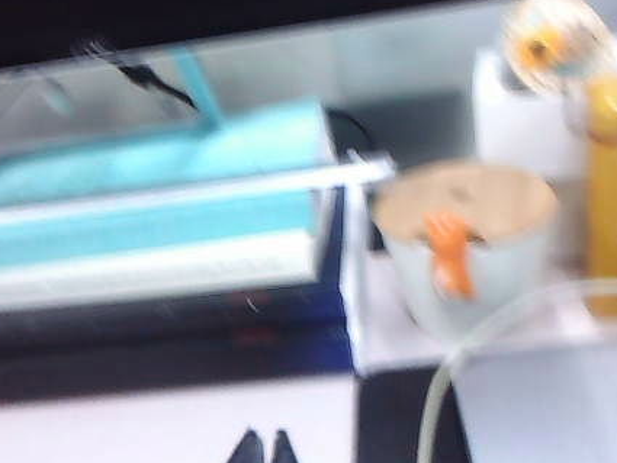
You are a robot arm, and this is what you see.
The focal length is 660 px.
> Please report the distance between the lens and the spot at pixel 131,443.
A. 367 mm
B. 179 mm
C. 1550 mm
D. 755 mm
A.
> Please report the distance between the lens and the spot at pixel 604,304.
A. 388 mm
B. 251 mm
A.
> Please report the distance between the lens and the spot at pixel 22,183.
A. 234 mm
B. 478 mm
C. 975 mm
B.
> Please report the distance between the lens and the spot at pixel 80,317.
A. 204 mm
B. 404 mm
C. 798 mm
B.
> Please report the distance between the lens and the spot at pixel 488,112.
A. 595 mm
B. 288 mm
C. 414 mm
C.
> Please report the distance between the lens and the spot at pixel 160,153.
A. 923 mm
B. 488 mm
C. 259 mm
B.
